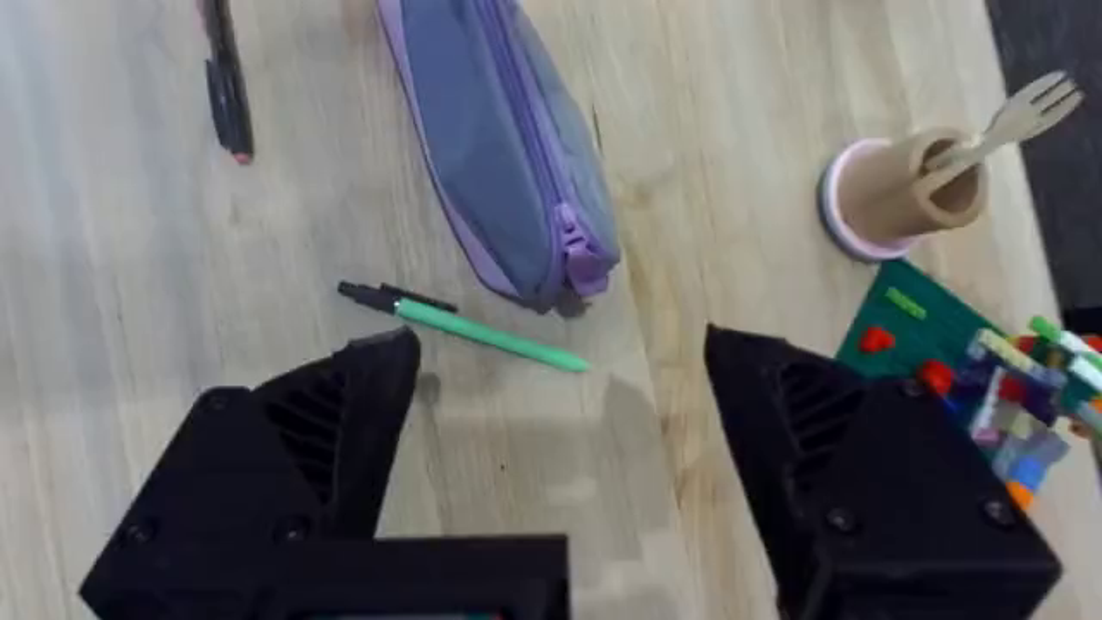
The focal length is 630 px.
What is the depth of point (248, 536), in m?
0.10
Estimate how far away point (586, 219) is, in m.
0.29
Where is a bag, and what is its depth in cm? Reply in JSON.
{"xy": [513, 166], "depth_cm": 28.4}
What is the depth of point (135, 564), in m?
0.10
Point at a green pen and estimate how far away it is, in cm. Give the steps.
Pixel: (388, 302)
Opposite edges: (340, 284), (588, 364)
Apparent span = √((588 - 340)² + (364 - 284)²) = 261 px
Real span ≈ 14.5 cm
Distance = focal length × real span / apparent span = 630 × 14.5 / 261 = 35.0 cm
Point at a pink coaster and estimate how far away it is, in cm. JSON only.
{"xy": [866, 250], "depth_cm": 40.3}
